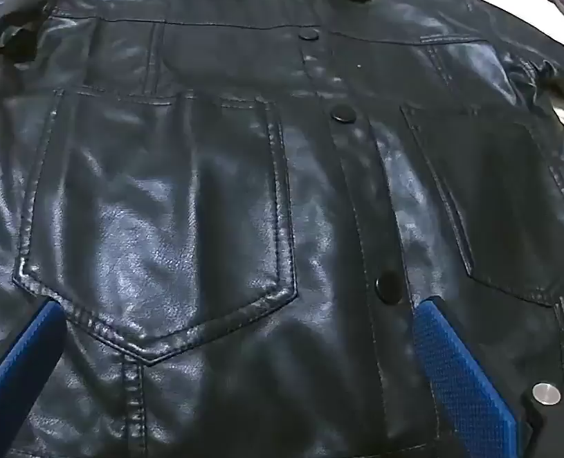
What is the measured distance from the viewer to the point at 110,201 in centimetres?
18.9

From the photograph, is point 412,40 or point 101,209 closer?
point 101,209

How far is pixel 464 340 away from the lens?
9.5 centimetres

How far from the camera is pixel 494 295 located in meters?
0.22

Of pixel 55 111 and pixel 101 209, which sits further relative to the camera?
pixel 55 111

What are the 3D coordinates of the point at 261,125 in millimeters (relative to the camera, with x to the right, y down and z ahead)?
(-11, -59, 238)

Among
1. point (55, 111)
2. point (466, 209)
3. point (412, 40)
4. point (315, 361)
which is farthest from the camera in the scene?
point (412, 40)

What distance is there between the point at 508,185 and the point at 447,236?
3.09 inches

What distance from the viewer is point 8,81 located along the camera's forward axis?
0.22 meters

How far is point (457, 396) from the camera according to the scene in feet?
0.29

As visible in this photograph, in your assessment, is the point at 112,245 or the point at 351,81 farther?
the point at 351,81

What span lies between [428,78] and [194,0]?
8.45 inches

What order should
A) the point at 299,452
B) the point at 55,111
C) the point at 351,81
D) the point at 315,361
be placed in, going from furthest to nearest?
1. the point at 351,81
2. the point at 55,111
3. the point at 315,361
4. the point at 299,452

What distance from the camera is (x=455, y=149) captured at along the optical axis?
269mm

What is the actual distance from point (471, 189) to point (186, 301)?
0.19 m

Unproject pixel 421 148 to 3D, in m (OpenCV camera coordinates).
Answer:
(0.091, -0.050, 0.262)

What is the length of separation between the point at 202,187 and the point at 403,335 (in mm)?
122

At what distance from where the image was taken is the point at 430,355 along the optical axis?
0.11 metres

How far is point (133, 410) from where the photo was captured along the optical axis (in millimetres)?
153

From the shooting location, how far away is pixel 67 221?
179 mm

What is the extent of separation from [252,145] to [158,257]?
3.27 inches

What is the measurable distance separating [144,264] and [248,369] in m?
0.06

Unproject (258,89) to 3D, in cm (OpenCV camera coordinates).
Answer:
(-1.4, -8.9, 26.3)
